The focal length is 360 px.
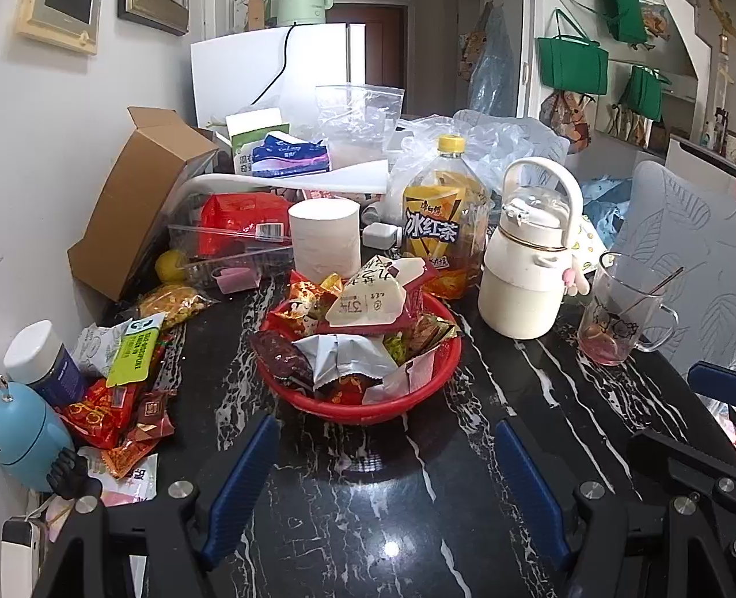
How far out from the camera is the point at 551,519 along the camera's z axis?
6.0 cm

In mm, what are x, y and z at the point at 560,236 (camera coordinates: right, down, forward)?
(182, -62, 298)

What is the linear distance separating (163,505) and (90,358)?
375 millimetres

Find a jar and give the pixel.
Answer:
(48, 361)

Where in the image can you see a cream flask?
(529, 257)

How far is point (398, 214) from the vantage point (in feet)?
1.854

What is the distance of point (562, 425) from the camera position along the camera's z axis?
0.910 ft

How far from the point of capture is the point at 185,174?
0.409m

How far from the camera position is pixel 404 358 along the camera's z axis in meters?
0.302

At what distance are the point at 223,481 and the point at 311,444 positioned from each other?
0.220 metres

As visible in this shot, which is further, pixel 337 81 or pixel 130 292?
pixel 337 81

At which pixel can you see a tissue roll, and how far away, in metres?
(323, 238), 0.351 metres

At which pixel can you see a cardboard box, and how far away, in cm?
(136, 200), 36.6 cm

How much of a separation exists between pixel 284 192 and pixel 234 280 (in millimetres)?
172

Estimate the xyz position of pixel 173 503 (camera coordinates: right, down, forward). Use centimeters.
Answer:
(-4.6, 4.6, 6.3)

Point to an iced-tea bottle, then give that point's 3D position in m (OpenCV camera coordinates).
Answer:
(442, 218), at (0.082, -0.091, 0.380)

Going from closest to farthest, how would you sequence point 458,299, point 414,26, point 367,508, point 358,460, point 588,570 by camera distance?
point 588,570 → point 367,508 → point 358,460 → point 458,299 → point 414,26

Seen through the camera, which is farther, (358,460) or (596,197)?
(596,197)

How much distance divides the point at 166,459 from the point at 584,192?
1.865 metres

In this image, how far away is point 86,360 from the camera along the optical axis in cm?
31.3

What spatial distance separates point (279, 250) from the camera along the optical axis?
47.4 centimetres

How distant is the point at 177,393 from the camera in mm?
320

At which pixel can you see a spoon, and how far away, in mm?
(665, 282), 282 mm
